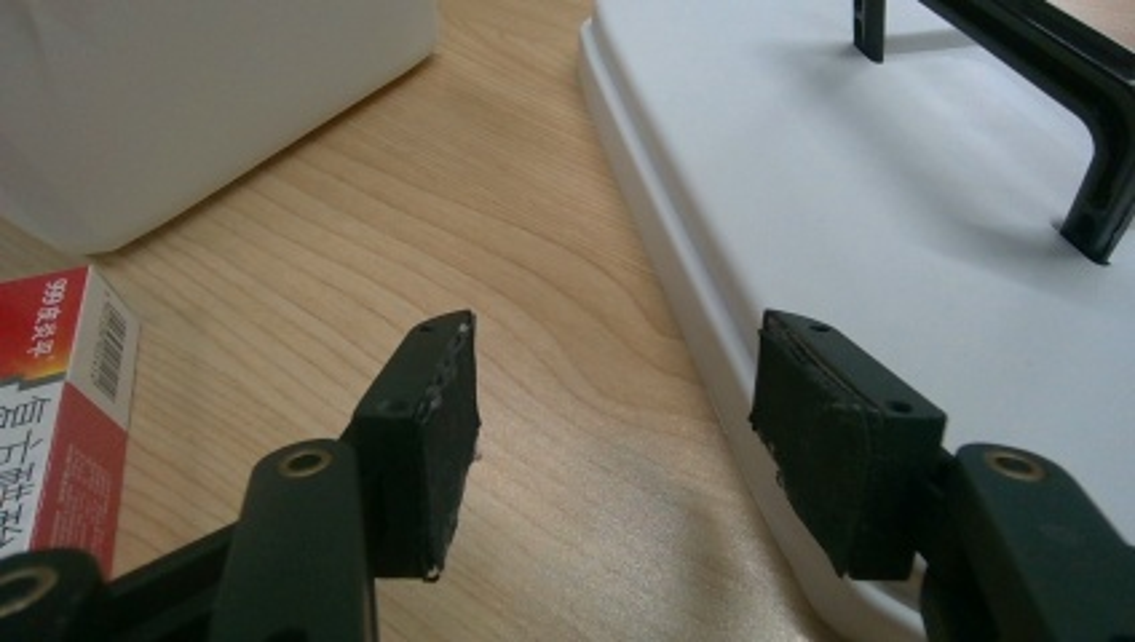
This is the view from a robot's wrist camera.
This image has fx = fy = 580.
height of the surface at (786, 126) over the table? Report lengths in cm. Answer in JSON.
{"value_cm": 2.7}
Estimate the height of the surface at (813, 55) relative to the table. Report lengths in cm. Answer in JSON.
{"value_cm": 2.7}
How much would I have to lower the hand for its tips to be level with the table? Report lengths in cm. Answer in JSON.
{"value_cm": 3.2}
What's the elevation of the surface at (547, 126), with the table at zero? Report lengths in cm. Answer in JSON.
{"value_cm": 0.0}
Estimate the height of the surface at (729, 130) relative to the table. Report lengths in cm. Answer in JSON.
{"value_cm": 2.7}
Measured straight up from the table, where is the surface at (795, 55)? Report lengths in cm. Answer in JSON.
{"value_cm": 2.7}
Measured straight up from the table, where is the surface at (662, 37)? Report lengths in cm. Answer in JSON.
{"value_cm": 2.6}
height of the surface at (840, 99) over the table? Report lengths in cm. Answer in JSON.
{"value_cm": 2.7}
